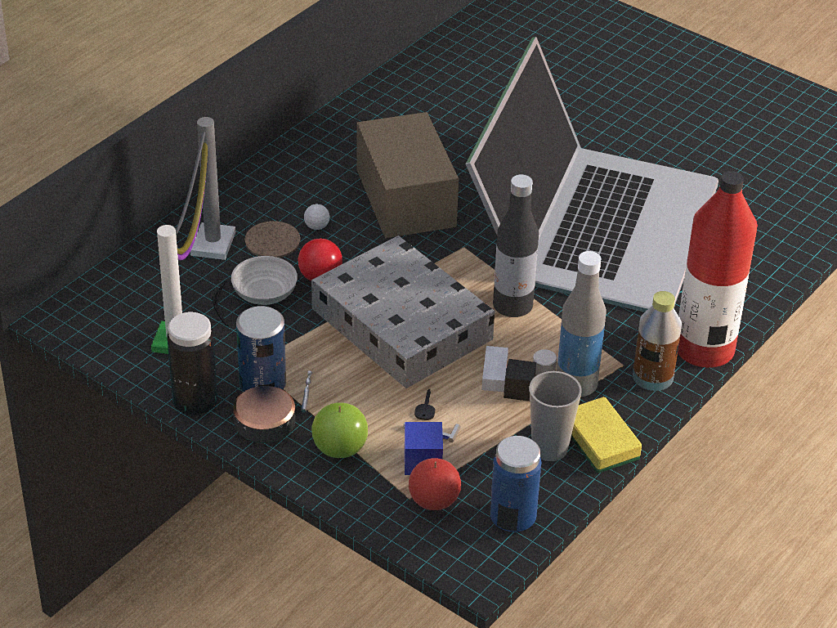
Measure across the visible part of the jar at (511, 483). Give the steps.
Actual size ≈ 6.1 cm
Endpoints: (492, 482), (539, 485)
Size in the image = √((539 - 492)² + (485 - 482)²) = 47 px
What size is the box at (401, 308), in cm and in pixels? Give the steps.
Actual size ≈ 22.9 cm
Endpoints: (346, 261), (460, 358)
Size in the image = √((460 - 346)² + (358 - 261)²) = 150 px
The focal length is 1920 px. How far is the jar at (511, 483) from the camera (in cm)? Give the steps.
Depth = focal length × actual size / size in the image = 1920 × 6.1 / 47 = 249.2 cm
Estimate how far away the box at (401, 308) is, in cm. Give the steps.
Depth = focal length × actual size / size in the image = 1920 × 22.9 / 150 = 293.1 cm
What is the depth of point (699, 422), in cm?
361.7
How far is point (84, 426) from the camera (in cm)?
307.2
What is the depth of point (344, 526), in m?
2.526
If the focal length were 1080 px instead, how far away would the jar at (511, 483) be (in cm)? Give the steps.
Depth = focal length × actual size / size in the image = 1080 × 6.1 / 47 = 140.2 cm
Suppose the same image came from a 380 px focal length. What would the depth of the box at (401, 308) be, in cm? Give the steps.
Depth = focal length × actual size / size in the image = 380 × 22.9 / 150 = 58.0 cm
